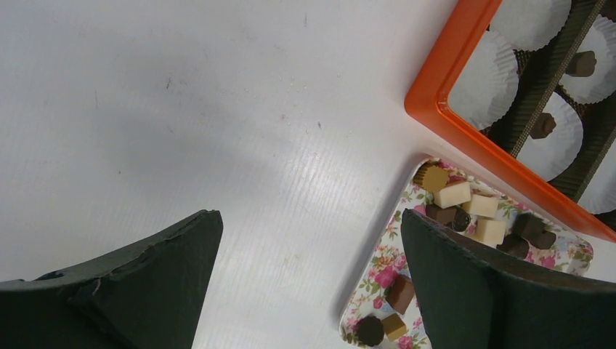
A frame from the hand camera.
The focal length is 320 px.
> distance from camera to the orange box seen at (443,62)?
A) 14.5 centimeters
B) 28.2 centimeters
B) 28.2 centimeters
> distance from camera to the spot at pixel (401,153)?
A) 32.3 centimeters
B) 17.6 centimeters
A) 32.3 centimeters
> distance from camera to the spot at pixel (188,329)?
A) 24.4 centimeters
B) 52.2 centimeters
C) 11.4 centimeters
C) 11.4 centimeters
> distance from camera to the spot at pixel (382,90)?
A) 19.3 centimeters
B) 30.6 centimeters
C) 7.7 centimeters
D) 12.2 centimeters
B) 30.6 centimeters
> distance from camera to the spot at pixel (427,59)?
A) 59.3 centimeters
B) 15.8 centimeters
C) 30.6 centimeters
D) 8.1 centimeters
C) 30.6 centimeters
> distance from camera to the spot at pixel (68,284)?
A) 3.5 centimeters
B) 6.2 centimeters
B) 6.2 centimeters
